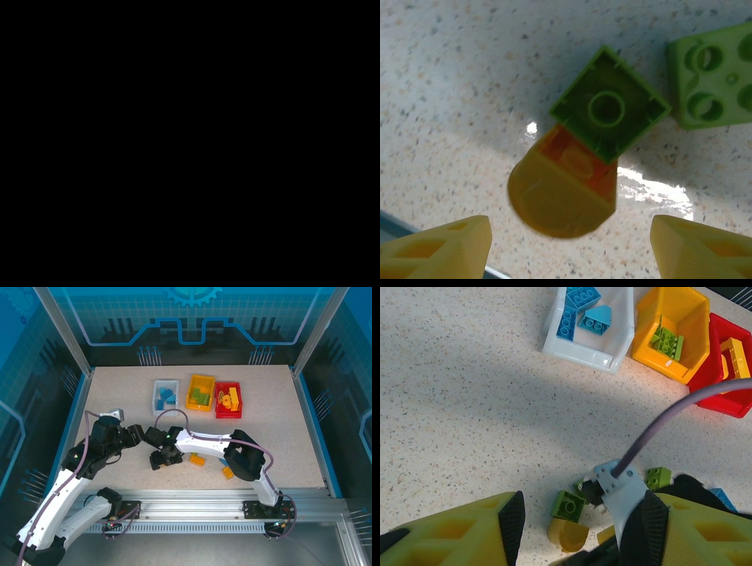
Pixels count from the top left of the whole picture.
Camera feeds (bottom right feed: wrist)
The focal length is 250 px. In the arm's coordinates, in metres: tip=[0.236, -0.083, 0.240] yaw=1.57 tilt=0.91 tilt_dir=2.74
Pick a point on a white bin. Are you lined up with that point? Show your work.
White bin: pixel (581, 357)
Going straight down, the gripper lands at: (499, 502)
Error right in the image ≈ 0.088 m
Error up in the image ≈ 0.202 m
Image right, in the arm's axes = (cos(yaw), sin(yaw)) = (cos(1.57), sin(1.57)) = (0.001, 1.000)
Image up, in the arm's axes = (-sin(yaw), cos(yaw)) = (-1.000, 0.001)
Move = error right × image right + error up × image up = 0.088 × (0.001, 1.000) + 0.202 × (-1.000, 0.001) = (-0.202, 0.088) m
New position = tip + move = (0.236, -0.083) + (-0.202, 0.088) = (0.034, 0.005) m
Distance to move = √((-0.202)² + 0.088²) = 0.220 m
Lined up (within 0.02 m)? 0.220 ≥ 0.02, so no
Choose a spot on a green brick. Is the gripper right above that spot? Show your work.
Green brick: pixel (667, 341)
Going straight down, the gripper lands at: (499, 502)
Error right in the image ≈ 0.272 m
Error up in the image ≈ 0.291 m
Image right, in the arm's axes = (cos(yaw), sin(yaw)) = (cos(1.57), sin(1.57)) = (0.001, 1.000)
Image up, in the arm's axes = (-sin(yaw), cos(yaw)) = (-1.000, 0.001)
Move = error right × image right + error up × image up = 0.272 × (0.001, 1.000) + 0.291 × (-1.000, 0.001) = (-0.291, 0.272) m
New position = tip + move = (0.236, -0.083) + (-0.291, 0.272) = (-0.055, 0.189) m
Distance to move = √((-0.291)² + 0.272²) = 0.398 m
Lined up (within 0.02 m)? 0.398 ≥ 0.02, so no
